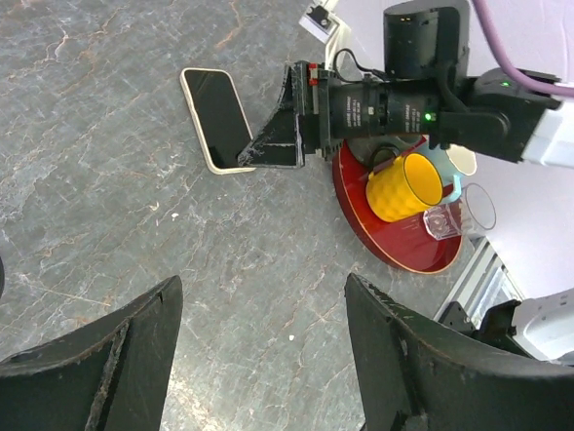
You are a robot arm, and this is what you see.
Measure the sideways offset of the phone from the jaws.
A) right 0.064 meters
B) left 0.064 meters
B
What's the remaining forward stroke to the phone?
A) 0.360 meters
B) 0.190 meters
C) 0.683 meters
A
